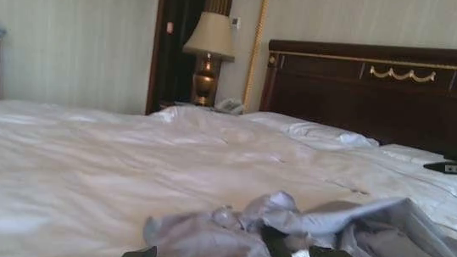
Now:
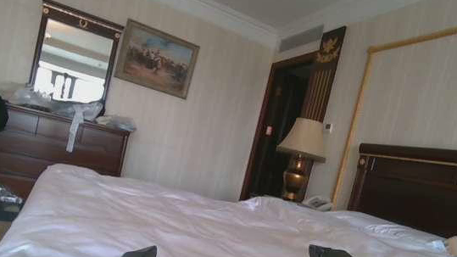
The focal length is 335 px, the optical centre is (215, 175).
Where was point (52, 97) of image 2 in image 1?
out of view
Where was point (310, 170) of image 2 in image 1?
[219, 71]
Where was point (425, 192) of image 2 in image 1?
[330, 88]
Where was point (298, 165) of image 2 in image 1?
[208, 67]
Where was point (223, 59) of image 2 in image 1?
out of view
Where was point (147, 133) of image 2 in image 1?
[23, 37]
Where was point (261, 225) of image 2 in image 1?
[187, 141]
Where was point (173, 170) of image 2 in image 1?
[65, 81]
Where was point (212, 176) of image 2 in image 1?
[112, 85]
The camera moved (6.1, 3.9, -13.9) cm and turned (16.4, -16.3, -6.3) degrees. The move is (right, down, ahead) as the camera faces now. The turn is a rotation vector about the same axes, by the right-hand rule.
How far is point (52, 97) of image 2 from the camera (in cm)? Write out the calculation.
In image 1: out of view, so can't triangulate
Depth: about 297.2 cm
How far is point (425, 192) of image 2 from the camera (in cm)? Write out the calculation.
In image 1: (330, 88)
Lens distortion: small
Corrected for the turn = (330, 88) rotated by (-16.4, 16.3, 6.3) degrees = (451, 201)
Disparity in x = 451 - 425 = 26 px
Pixels from centre = 451 - 215 = 236 px
Depth = (focal length * move right - pixels from centre * move ahead) / disparity = (335 * 6.1 - 236 * (-13.9)) / 26 = (2043.5 - (-3280.4)) / 26 = 5323.9 / 26 = 204.8 cm
